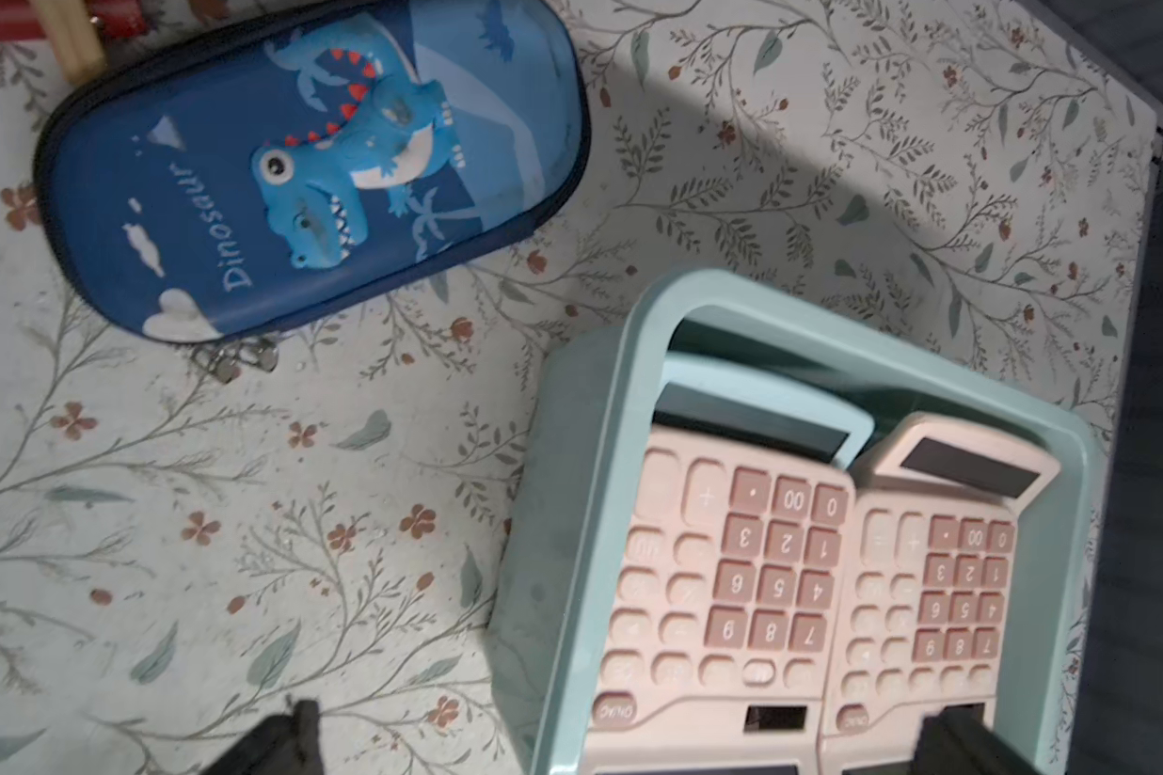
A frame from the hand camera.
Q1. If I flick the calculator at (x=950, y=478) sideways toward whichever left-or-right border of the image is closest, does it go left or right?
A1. right

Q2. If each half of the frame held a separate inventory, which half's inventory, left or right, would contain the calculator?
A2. right

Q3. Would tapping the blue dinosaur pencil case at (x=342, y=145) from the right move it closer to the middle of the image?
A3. no

